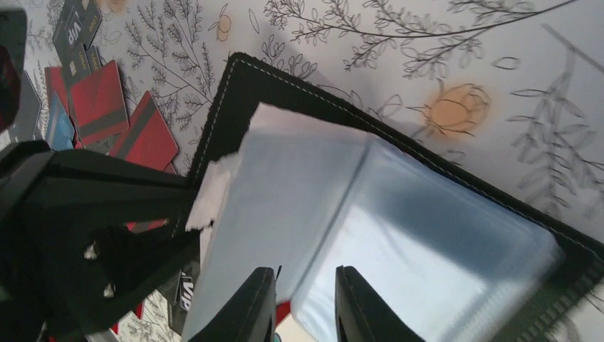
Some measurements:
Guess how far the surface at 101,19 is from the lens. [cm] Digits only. 23.8
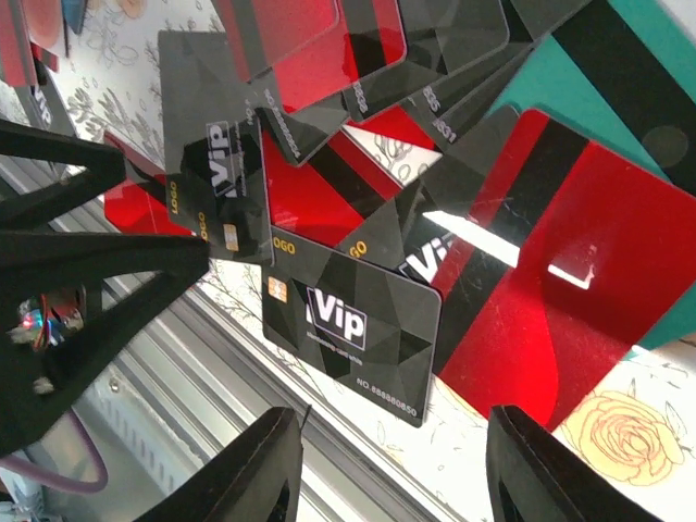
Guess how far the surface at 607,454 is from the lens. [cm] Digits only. 12.0
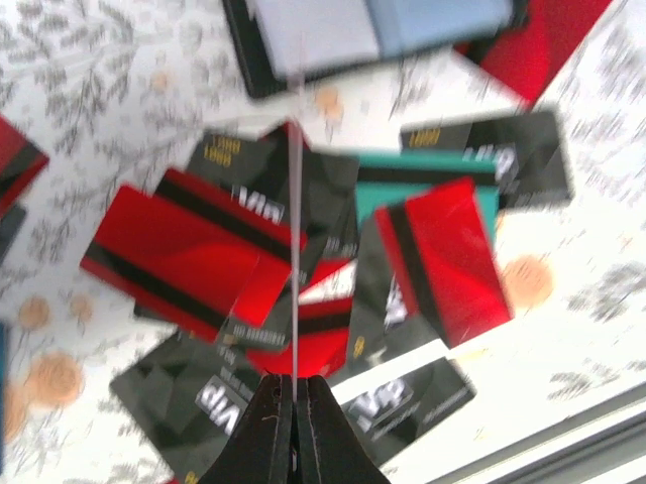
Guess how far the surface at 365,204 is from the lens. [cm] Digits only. 23.6
